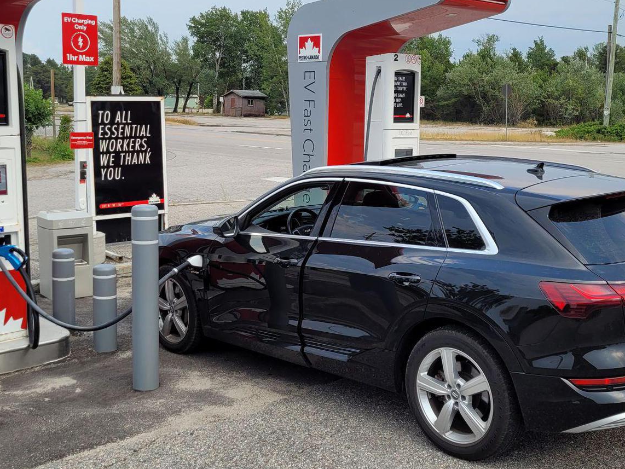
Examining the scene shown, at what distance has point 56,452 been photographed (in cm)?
435

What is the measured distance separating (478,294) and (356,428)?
118 centimetres

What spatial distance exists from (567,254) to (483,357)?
66 cm

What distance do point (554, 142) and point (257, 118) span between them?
41.6 m

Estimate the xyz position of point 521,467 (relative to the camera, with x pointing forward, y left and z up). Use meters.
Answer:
(4.14, -1.08, -1.21)

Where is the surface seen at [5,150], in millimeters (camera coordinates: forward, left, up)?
(5767, 2230, 610)

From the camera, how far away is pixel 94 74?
63.4 m

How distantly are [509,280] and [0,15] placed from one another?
4.61 m

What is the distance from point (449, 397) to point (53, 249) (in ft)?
16.9

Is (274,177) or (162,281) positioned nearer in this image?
(162,281)

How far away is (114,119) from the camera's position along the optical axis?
9.92 metres

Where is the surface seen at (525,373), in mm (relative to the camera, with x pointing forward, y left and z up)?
(3868, -1038, -675)

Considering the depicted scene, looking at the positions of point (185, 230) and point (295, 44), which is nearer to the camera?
point (185, 230)

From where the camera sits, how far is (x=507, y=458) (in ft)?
13.9

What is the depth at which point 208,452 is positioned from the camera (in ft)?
14.2

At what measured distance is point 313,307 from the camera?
16.2 feet

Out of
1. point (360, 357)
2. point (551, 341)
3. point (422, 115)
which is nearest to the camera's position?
point (551, 341)

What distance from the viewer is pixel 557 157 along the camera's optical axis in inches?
1092

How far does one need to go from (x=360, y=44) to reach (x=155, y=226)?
16.7ft

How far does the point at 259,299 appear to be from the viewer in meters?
5.31

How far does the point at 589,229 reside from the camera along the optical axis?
4.10 metres

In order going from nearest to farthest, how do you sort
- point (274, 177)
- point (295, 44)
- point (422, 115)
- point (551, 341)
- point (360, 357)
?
point (551, 341) → point (360, 357) → point (295, 44) → point (274, 177) → point (422, 115)

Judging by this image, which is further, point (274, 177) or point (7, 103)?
point (274, 177)
